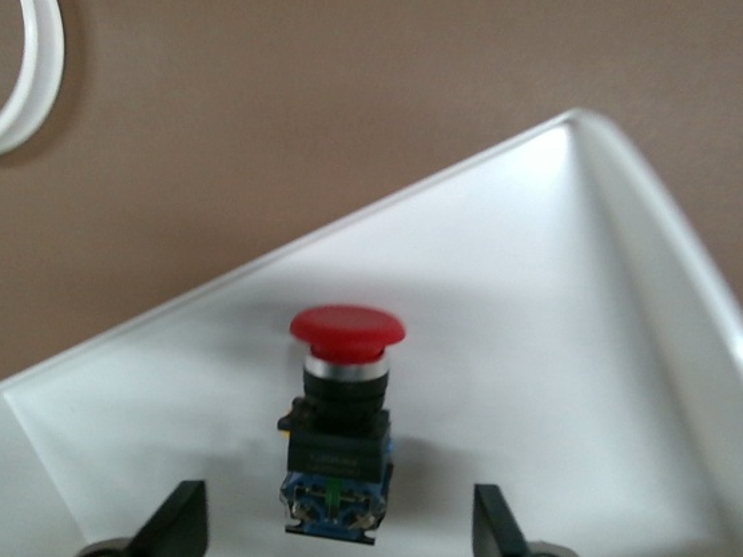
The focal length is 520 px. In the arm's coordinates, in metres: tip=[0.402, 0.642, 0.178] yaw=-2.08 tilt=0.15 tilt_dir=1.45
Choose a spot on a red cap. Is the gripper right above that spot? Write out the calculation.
Red cap: at (341, 333)
Where the gripper would land: (354, 477)
Error right in the picture: about -0.005 m
Error up in the picture: about 0.051 m
Picture right, in the arm's axes = (cos(yaw), sin(yaw)) = (cos(-2.08), sin(-2.08)) = (-0.487, -0.873)
Picture up, in the arm's axes = (-sin(yaw), cos(yaw)) = (0.873, -0.487)
Move = error right * picture right + error up * picture up = -0.005 * (-0.487, -0.873) + 0.051 * (0.873, -0.487) = (0.047, -0.020) m
Target = tip + move = (0.402, 0.642) + (0.047, -0.020) = (0.449, 0.622) m
Length of the move = sqrt(0.047^2 + (-0.020)^2) = 0.051 m
Lined up (within 0.02 m)? 0.051 >= 0.02, so no
